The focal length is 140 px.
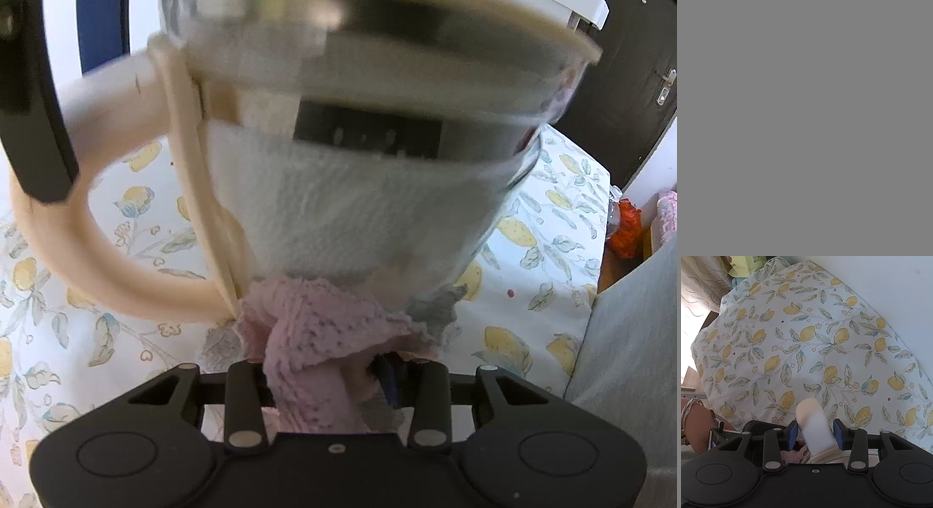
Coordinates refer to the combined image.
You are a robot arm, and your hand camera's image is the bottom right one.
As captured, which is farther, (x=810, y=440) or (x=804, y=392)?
(x=804, y=392)

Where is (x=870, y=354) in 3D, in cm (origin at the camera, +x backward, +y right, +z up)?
(-29.6, 14.2, 6.4)

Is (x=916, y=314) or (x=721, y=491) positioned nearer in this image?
(x=721, y=491)

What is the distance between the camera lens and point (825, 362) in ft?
0.991

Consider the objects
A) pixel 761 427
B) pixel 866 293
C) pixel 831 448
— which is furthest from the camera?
pixel 866 293

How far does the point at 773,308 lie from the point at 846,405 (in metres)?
0.310

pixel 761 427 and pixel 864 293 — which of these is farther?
pixel 864 293

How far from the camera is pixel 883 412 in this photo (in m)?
0.270

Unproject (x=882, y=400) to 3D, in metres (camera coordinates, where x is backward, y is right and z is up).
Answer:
(-0.274, 0.162, -0.039)

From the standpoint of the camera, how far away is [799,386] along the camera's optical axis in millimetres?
298

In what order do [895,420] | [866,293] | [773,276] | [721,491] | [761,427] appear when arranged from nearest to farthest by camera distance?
[721,491]
[761,427]
[895,420]
[866,293]
[773,276]

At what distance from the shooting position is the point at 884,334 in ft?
0.984

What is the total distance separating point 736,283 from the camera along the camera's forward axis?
0.525 meters

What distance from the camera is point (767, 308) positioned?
1.139 ft

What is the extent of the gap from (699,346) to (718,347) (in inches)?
3.35

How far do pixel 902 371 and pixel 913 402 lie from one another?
78mm

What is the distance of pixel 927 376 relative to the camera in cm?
26.6

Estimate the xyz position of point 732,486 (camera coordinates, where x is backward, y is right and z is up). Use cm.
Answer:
(-3.8, -2.9, -3.9)

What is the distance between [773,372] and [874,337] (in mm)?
249

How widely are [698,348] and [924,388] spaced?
2.120 ft

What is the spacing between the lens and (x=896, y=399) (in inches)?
10.62

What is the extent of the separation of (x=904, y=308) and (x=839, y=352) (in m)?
0.183

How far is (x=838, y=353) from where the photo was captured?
0.304 meters
